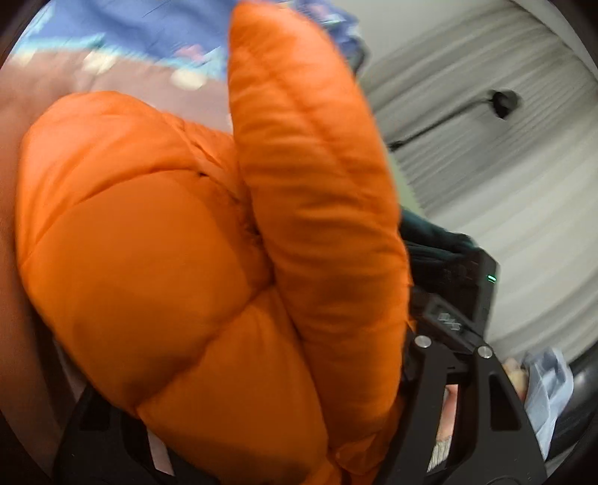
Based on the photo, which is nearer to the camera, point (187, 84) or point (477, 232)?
point (187, 84)

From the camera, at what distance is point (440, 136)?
85.8 centimetres

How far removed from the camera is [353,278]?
65mm

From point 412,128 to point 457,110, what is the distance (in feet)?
0.880

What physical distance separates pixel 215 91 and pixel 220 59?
264mm

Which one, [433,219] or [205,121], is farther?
[433,219]

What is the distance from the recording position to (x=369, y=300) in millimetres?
67

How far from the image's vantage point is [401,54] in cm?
91.6

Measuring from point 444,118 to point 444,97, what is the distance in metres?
0.129

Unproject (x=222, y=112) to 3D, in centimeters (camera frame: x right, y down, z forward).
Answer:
(-13.1, -21.2, 33.6)

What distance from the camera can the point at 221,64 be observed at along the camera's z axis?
48.8 centimetres

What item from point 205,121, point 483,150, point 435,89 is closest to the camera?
point 205,121

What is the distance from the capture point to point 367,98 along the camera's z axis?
3.531 feet

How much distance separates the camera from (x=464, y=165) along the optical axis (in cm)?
79.4

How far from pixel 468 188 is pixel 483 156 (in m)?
0.172

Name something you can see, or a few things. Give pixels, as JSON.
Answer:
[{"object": "orange quilted puffer jacket", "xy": [179, 239]}]

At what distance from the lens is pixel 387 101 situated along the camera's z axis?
1.008 metres

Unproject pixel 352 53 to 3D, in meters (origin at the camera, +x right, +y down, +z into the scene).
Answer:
(0.221, -0.759, 0.711)
